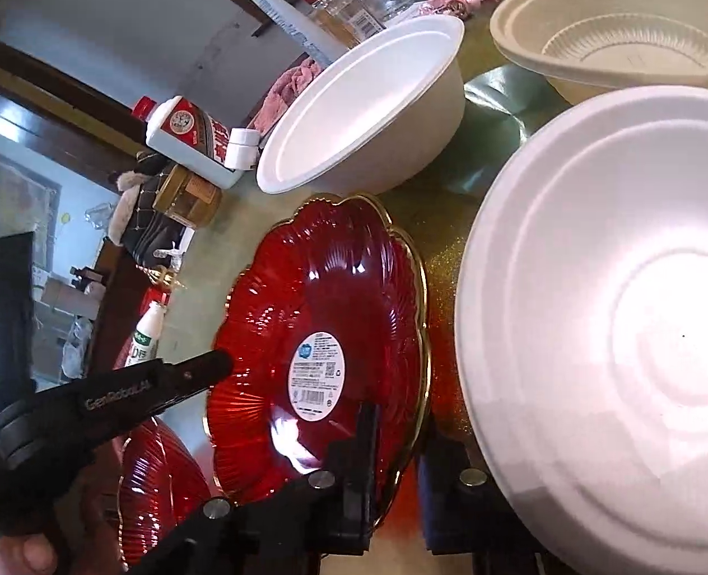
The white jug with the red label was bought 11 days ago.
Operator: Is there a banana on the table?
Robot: No, there is no banana in view.
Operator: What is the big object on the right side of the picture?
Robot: It is a round white bowl.
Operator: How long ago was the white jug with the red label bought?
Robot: 11 days ago
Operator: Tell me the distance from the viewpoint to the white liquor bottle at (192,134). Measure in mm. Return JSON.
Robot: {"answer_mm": 370}
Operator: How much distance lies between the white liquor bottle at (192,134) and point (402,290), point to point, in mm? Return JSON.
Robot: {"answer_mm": 383}
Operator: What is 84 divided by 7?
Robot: 12
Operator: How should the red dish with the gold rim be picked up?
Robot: Gently, by its rim, without squeezing hard
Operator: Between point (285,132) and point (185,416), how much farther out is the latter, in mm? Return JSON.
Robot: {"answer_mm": 106}
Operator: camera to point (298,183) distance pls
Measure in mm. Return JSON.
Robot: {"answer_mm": 155}
